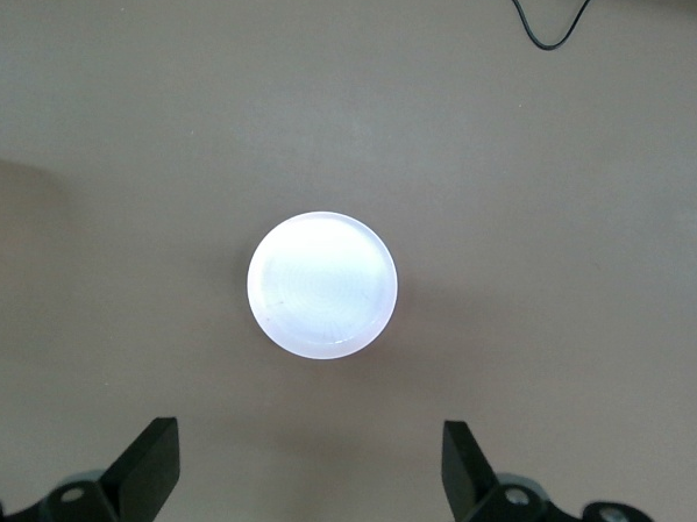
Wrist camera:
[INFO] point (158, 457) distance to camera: 13.3 centimetres
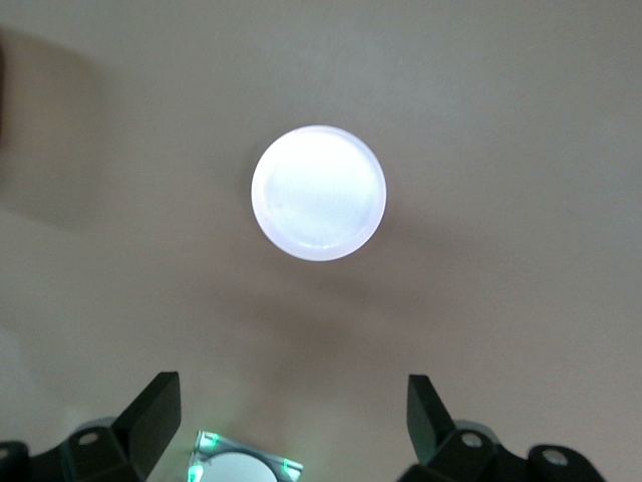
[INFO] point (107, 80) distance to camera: 53.0 centimetres
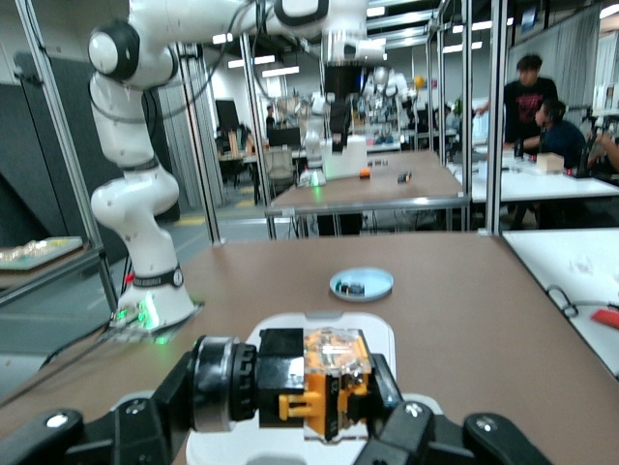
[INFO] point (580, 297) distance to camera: 91.8 centimetres
